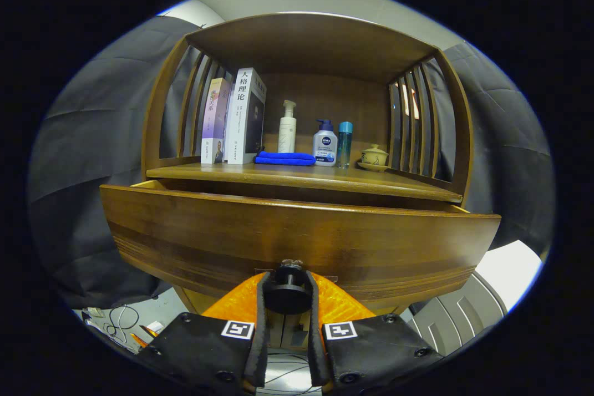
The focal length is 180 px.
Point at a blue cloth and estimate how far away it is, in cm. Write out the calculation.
Pixel: (292, 159)
Edges: (256, 157), (315, 160)
Span in the image = sqrt((315 - 256)^2 + (160 - 157)^2) = 59 px
True span ≈ 13.4 cm
Distance from the camera = focal length * true span / span in the image = 180 * 13.4 / 59 = 40.9 cm
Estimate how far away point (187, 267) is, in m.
0.16
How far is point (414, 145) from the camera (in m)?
0.35
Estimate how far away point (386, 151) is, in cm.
51.2
